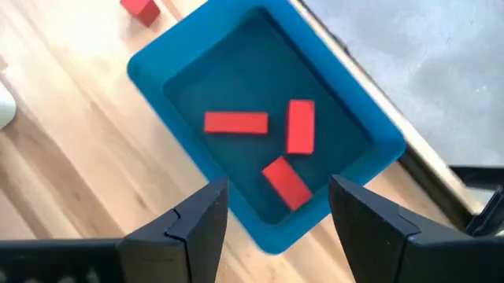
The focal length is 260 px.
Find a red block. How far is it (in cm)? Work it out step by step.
Position in the image: (287, 183)
Endpoints: (271, 162), (302, 203)
Apparent size = √((302 − 271)² + (203 − 162)²) = 51 px
Actual size ≈ 6.0 cm
Depth = focal length × actual size / apparent size = 260 × 6.0 / 51 = 30.6 cm
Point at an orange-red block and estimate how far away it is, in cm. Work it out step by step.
Position in the image: (223, 122)
Endpoints: (205, 121), (267, 123)
Apparent size = √((267 − 205)² + (123 − 121)²) = 62 px
Actual size ≈ 7.5 cm
Depth = focal length × actual size / apparent size = 260 × 7.5 / 62 = 31.5 cm
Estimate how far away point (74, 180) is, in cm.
32.2
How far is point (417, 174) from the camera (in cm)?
31.2
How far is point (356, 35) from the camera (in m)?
1.248
